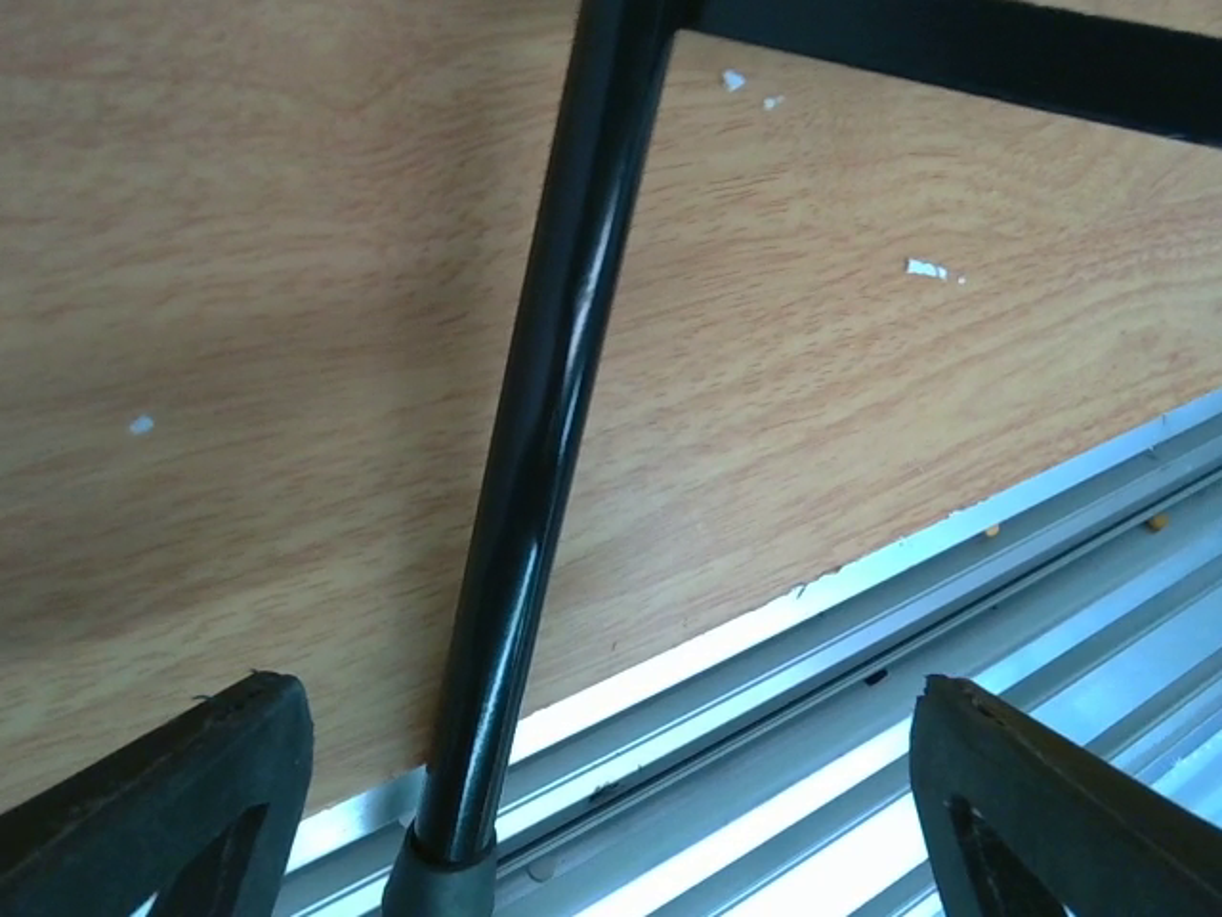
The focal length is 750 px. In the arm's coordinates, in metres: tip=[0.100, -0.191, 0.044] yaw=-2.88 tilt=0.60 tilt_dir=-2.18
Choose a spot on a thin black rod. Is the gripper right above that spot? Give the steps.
Thin black rod: at (621, 46)
Where the gripper would land: (543, 661)
Offset right in the image: about 0.002 m
Offset up in the image: about 0.084 m
Image right, in the arm's axes = (cos(yaw), sin(yaw)) = (cos(-2.88), sin(-2.88)) = (-0.966, -0.259)
Image up, in the arm's axes = (-sin(yaw), cos(yaw)) = (0.259, -0.966)
Move = offset right * image right + offset up * image up = 0.002 * (-0.966, -0.259) + 0.084 * (0.259, -0.966) = (0.020, -0.082) m
Target = tip + move = (0.100, -0.191) + (0.020, -0.082) = (0.120, -0.273) m
Length of the move = sqrt(0.020^2 + (-0.082)^2) = 0.084 m
Lined up (within 0.02 m)? 0.084 >= 0.02, so no
